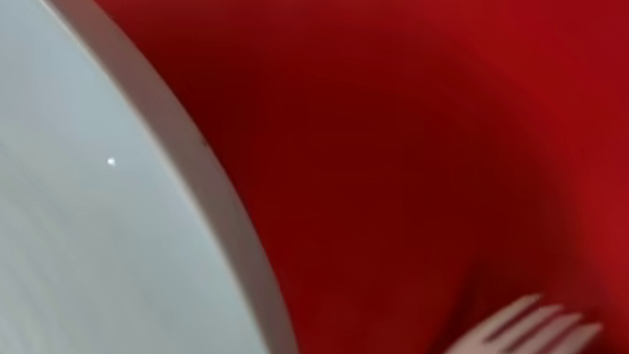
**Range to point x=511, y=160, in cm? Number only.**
13.7

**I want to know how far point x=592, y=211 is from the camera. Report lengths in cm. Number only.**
13.5

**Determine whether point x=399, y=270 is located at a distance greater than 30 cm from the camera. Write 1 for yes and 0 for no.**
0

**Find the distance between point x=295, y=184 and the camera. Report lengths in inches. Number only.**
6.1

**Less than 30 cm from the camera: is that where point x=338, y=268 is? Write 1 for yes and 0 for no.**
1

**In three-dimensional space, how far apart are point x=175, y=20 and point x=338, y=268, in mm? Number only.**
77

